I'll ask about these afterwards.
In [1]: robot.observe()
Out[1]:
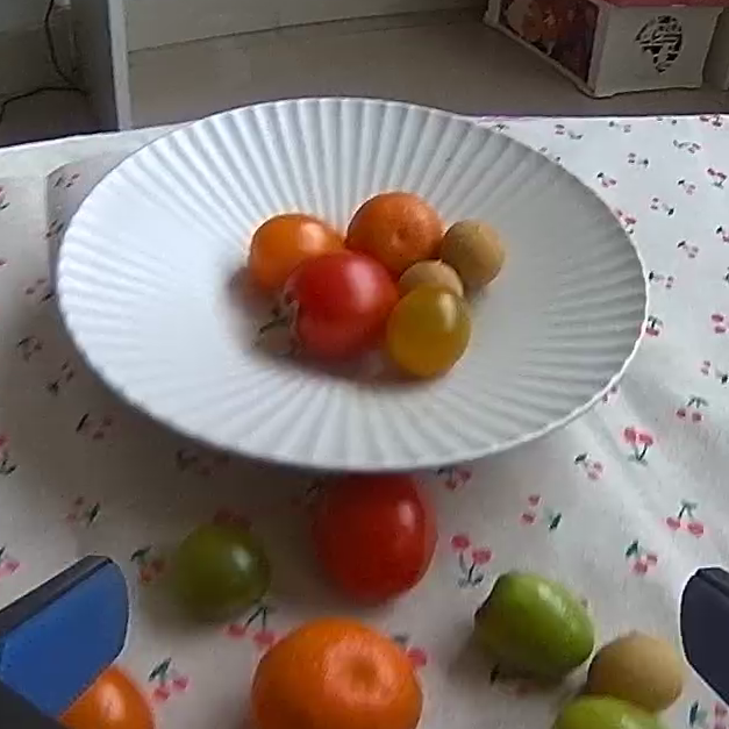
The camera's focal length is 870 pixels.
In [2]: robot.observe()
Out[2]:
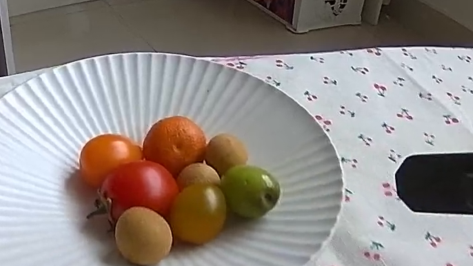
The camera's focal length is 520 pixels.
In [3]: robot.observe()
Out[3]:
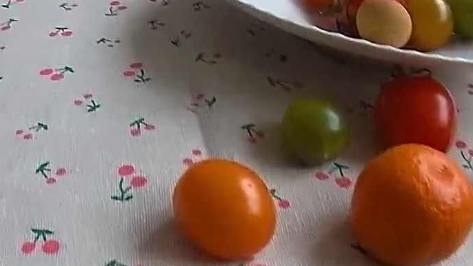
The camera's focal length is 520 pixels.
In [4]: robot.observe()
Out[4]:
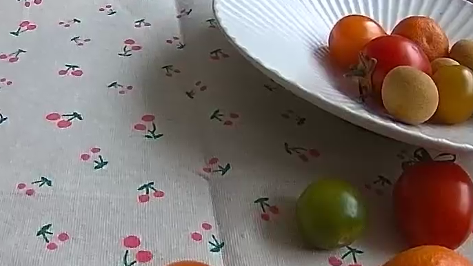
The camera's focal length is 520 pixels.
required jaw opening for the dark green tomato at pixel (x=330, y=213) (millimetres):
27
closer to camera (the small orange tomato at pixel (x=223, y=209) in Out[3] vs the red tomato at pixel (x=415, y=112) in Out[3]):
small orange tomato
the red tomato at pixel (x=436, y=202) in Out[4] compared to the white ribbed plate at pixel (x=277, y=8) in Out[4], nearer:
red tomato
